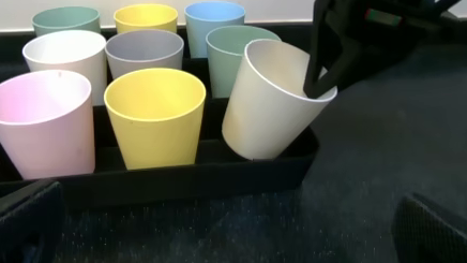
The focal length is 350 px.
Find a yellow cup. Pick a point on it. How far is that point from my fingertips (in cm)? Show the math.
Where the fingertips would meet: at (211, 229), depth ≈ 9.6 cm
Yellow cup: at (155, 96), depth ≈ 29.6 cm
Ahead = object depth − fingertip depth = 29.6 − 9.6 = 20.0 cm
Right of the fingertips ≈ -4.7 cm
Down from the fingertips ≈ -4.0 cm
Straight-line distance = √(ahead² + right² + down²) = √(20.0² + (-4.7)² + (-4.0)²) = 20.9 cm
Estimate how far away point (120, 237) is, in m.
0.259
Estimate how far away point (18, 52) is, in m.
0.474
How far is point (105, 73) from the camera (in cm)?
34.5
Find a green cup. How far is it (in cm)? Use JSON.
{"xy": [229, 39], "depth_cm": 37.6}
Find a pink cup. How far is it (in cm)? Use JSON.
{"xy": [36, 106], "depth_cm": 27.9}
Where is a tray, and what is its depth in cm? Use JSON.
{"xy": [224, 175], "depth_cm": 27.6}
